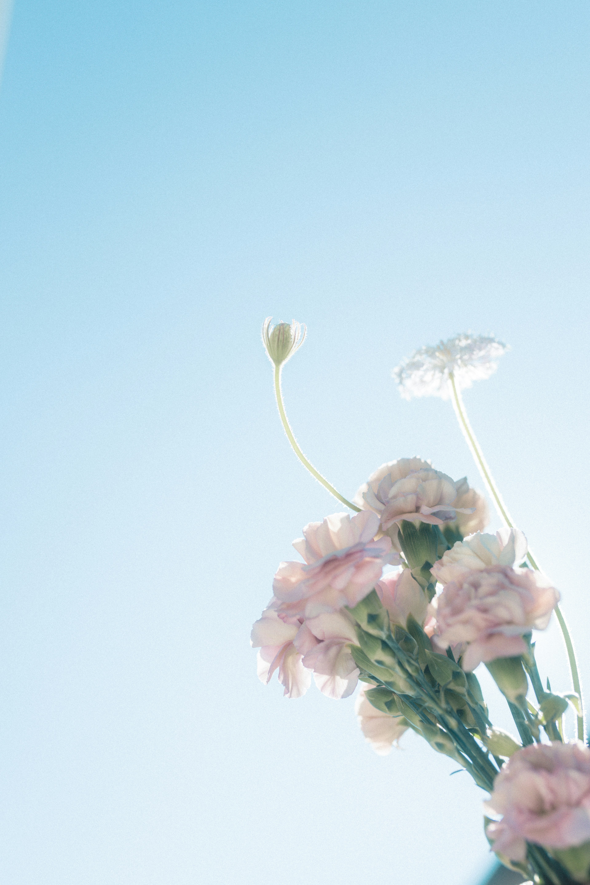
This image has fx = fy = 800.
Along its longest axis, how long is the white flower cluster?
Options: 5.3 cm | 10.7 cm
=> 5.3 cm
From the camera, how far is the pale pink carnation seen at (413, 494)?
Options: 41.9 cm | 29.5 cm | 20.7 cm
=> 29.5 cm
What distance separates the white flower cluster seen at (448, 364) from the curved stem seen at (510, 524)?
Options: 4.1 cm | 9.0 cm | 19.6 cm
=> 9.0 cm
